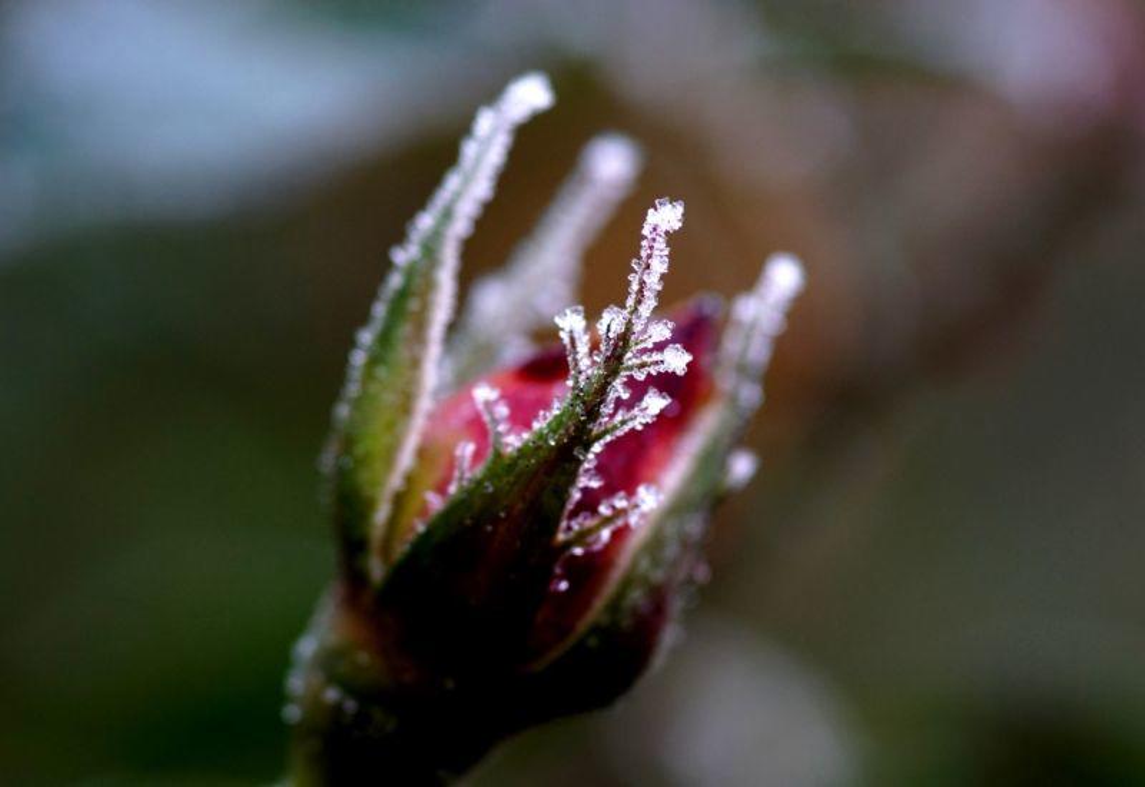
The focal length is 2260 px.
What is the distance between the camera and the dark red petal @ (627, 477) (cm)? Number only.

8.5

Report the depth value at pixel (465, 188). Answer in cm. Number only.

8.7

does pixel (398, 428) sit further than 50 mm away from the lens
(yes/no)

yes

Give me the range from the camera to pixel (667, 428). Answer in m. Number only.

0.086

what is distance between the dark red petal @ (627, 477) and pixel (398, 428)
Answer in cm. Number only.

0.9

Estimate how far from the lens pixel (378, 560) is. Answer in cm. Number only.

8.7

